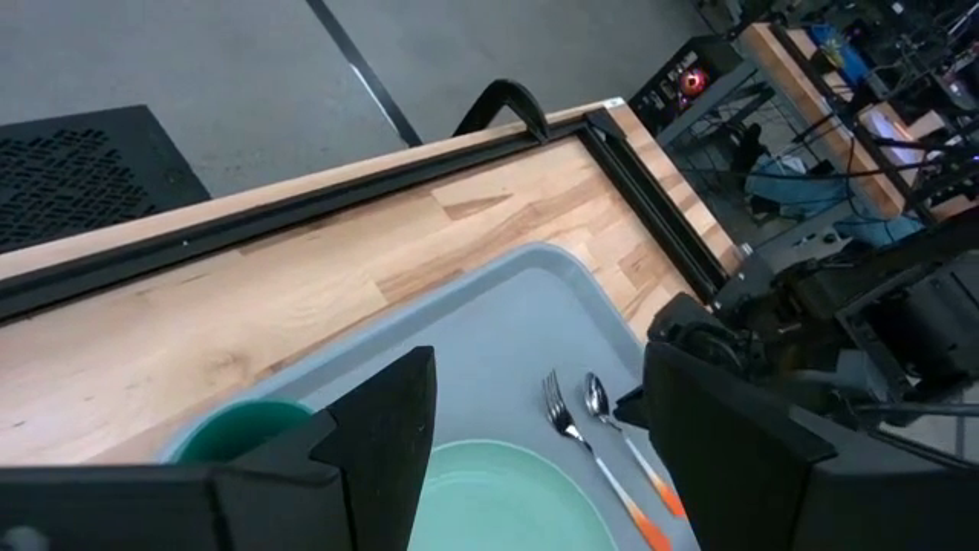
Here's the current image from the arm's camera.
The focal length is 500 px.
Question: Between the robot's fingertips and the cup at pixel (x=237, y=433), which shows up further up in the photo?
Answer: the robot's fingertips

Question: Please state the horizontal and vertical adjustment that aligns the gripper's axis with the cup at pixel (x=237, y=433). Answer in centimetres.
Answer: left 14.5cm, down 10.8cm

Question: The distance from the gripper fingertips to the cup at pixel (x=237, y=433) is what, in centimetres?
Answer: approximately 21.7cm

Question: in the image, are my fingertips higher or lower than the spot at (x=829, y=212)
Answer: lower

